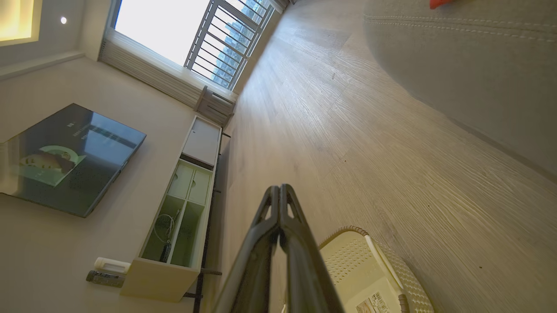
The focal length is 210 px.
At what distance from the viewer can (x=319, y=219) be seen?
0.78 m

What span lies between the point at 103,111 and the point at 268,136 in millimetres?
2151

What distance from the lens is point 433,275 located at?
1.382 feet

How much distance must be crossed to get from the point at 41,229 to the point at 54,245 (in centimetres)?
14.8

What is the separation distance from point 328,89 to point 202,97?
9.433ft

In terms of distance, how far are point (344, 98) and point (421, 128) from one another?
419 mm

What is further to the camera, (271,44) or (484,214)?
(271,44)

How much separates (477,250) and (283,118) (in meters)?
1.24

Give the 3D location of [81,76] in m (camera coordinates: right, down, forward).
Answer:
(-2.627, -1.067, 2.780)

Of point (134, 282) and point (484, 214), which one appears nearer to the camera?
point (484, 214)

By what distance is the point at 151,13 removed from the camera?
350.2 cm

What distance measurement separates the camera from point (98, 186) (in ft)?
5.26

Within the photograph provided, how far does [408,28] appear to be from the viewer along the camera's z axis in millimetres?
252

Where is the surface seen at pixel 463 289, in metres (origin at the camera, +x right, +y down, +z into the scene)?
(0.334, 0.240, 0.372)

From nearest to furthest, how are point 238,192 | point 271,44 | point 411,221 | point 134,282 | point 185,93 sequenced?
1. point 411,221
2. point 134,282
3. point 238,192
4. point 271,44
5. point 185,93

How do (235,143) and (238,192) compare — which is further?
(235,143)

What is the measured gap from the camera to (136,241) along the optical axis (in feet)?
5.05

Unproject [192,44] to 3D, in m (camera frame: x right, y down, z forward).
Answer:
(-1.486, -1.947, 3.709)

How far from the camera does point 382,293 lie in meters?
0.48

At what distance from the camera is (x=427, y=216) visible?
475mm

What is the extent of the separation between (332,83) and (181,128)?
8.404ft

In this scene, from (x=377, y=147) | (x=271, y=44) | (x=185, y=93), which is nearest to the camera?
(x=377, y=147)

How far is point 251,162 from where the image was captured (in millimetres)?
1712
